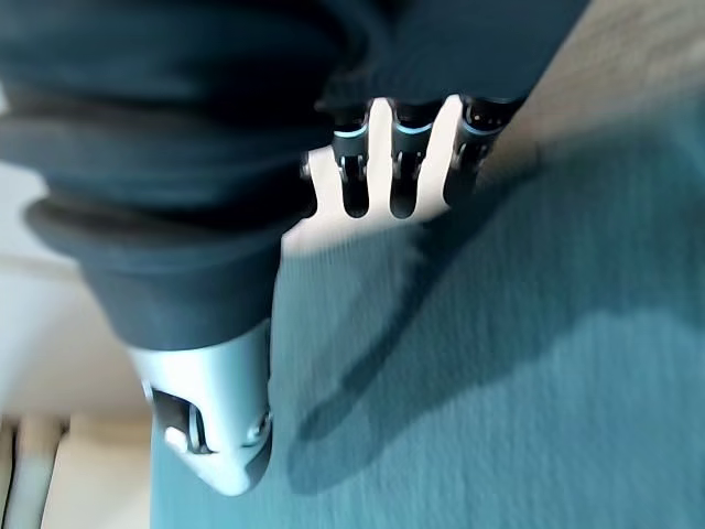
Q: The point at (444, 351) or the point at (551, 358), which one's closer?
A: The point at (551, 358)
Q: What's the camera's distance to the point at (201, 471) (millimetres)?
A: 113 mm
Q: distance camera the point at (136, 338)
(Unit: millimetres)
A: 77 mm
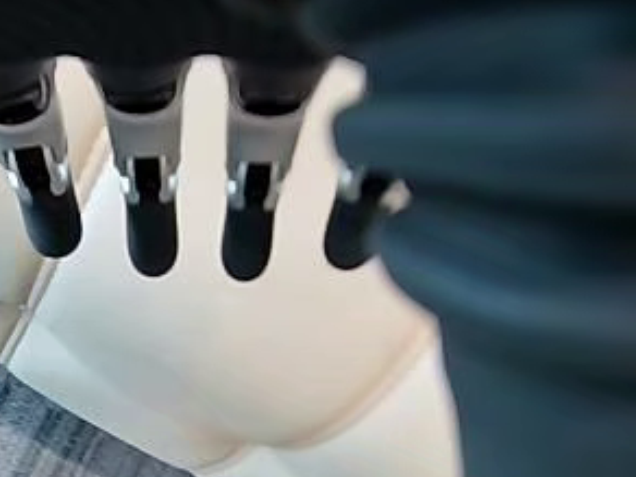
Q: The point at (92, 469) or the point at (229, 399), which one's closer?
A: The point at (229, 399)
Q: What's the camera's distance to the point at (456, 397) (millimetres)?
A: 69 mm
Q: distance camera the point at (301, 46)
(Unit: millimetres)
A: 86 mm
